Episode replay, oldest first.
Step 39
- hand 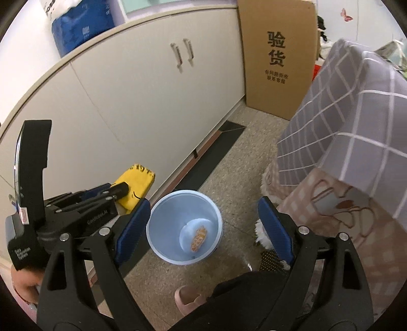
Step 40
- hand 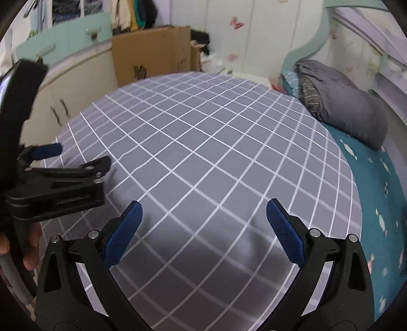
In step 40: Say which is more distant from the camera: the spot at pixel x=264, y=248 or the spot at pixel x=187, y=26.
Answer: spot at pixel x=187, y=26
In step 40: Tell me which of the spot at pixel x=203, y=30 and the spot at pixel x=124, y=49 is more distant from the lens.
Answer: spot at pixel x=203, y=30
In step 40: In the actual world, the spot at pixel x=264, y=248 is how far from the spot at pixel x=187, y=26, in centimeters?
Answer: 115.6
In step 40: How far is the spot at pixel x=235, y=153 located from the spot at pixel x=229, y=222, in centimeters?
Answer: 9.0
